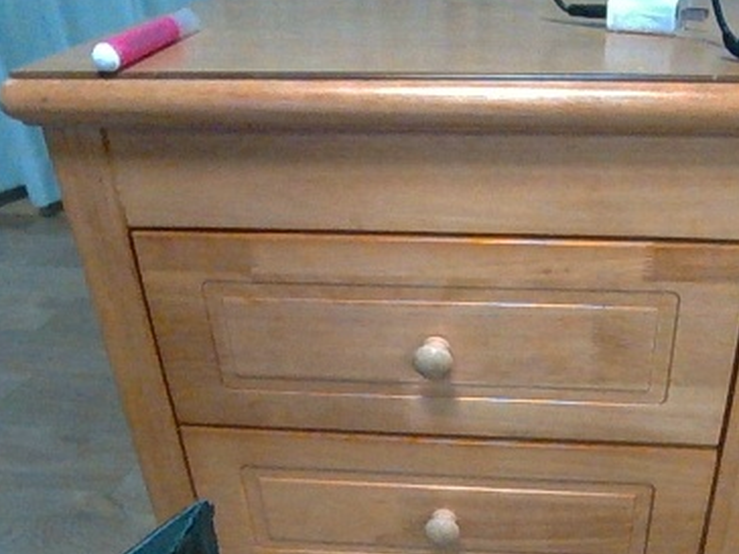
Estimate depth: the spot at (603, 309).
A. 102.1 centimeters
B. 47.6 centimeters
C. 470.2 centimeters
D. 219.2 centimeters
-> B
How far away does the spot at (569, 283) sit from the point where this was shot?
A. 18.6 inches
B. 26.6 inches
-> A
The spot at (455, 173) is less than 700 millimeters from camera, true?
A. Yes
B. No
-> A
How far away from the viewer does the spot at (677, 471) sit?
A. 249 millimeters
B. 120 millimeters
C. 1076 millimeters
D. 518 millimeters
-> D
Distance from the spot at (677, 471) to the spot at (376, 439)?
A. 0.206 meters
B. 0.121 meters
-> A
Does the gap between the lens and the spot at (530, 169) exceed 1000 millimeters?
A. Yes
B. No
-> B
